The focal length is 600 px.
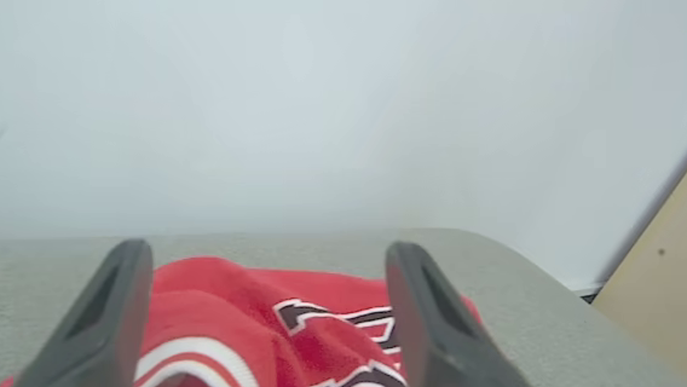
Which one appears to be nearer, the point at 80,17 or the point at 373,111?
the point at 80,17

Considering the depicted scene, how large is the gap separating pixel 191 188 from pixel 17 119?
0.191 metres

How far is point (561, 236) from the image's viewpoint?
1.167 metres

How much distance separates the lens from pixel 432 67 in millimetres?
718

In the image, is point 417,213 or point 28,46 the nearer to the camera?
point 28,46

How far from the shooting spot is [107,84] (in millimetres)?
478

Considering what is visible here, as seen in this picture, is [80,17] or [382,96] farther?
[382,96]

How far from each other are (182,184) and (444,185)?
1.340 ft

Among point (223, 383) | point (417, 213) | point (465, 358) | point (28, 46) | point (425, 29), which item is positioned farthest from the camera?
point (417, 213)

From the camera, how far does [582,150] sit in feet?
3.406

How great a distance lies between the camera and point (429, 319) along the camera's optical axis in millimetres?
88

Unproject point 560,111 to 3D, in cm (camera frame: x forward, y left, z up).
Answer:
(93.4, -31.4, 12.0)

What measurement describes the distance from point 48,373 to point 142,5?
1.478 feet

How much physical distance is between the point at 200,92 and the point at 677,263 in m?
1.186

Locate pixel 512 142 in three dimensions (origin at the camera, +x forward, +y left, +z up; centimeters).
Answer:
(90.3, -23.8, 7.4)

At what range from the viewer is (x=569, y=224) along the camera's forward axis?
1.157 meters

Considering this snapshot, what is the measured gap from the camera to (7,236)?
1.613 feet

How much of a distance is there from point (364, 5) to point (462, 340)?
56.6 centimetres

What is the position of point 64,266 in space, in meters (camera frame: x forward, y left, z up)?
(0.334, 0.167, -0.044)

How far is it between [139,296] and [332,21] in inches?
21.06

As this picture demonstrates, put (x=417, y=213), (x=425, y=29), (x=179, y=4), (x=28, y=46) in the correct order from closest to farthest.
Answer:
(x=28, y=46), (x=179, y=4), (x=425, y=29), (x=417, y=213)

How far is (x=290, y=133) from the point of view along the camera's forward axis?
2.087 ft

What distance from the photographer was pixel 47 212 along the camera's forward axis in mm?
505
